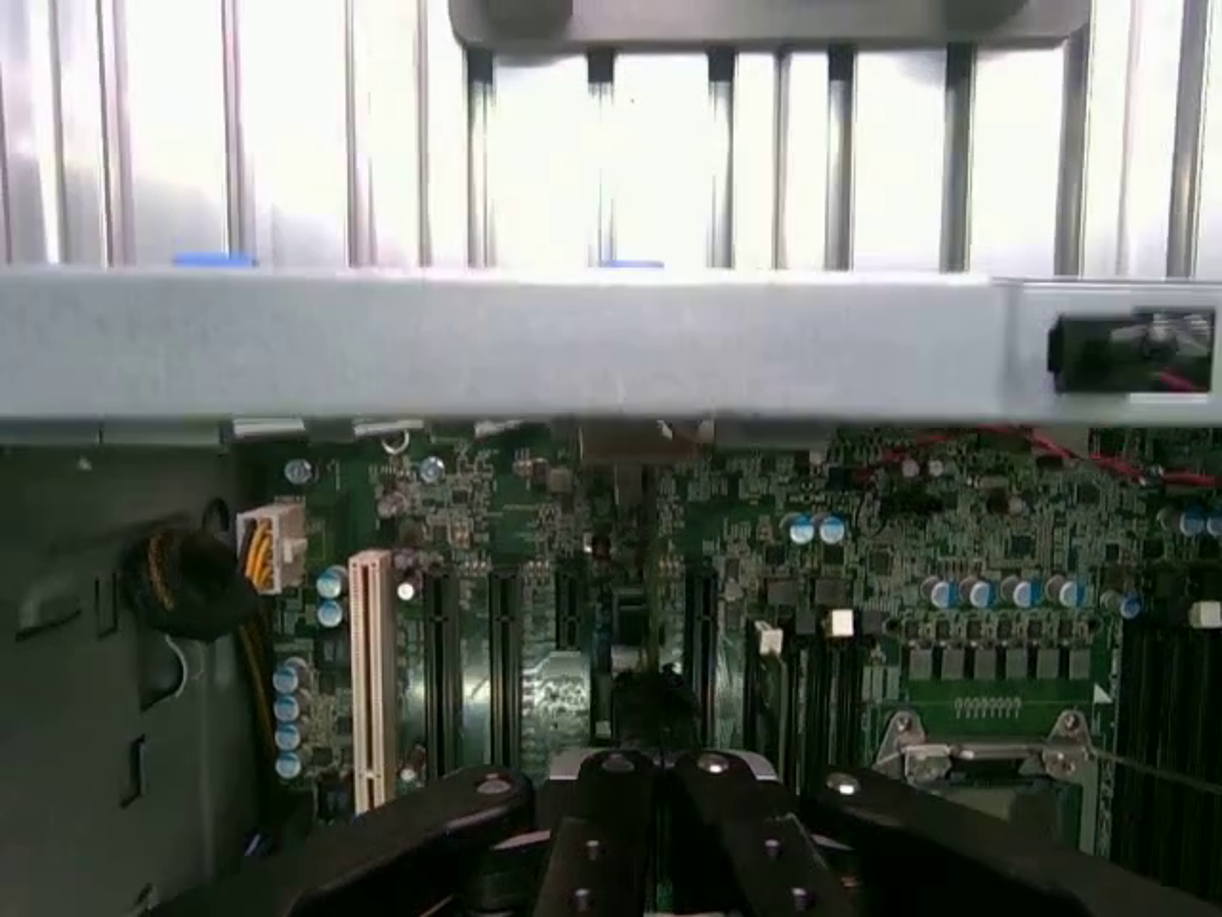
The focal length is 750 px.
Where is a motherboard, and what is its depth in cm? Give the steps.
Pixel: (905, 602)
Edge pixels: (274, 626), (1122, 642)
Apparent size = sqrt((1122 - 274)^2 + (642 - 626)^2) = 848 px
Actual size: about 27.3 cm
Depth = focal length * actual size / apparent size = 750 * 27.3 / 848 = 24.1 cm
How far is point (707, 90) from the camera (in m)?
0.246
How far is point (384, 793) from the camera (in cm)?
22.9
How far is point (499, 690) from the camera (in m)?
0.239
